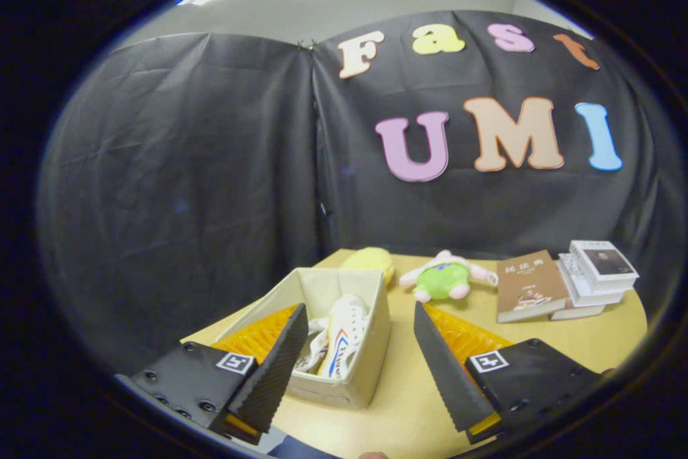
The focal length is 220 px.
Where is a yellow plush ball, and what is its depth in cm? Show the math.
Pixel: (372, 257)
Edge pixels: (352, 254), (393, 270)
Span in the image = sqrt((393 - 352)^2 + (270 - 254)^2) = 44 px
Real span ≈ 12.8 cm
Distance from the camera = focal length * real span / span in the image = 220 * 12.8 / 44 = 64.0 cm
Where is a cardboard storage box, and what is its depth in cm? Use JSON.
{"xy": [311, 286], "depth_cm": 44.9}
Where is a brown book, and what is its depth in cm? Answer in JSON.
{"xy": [532, 290], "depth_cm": 39.0}
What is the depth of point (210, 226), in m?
0.676
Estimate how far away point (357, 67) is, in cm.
90.9
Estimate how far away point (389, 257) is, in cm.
64.7
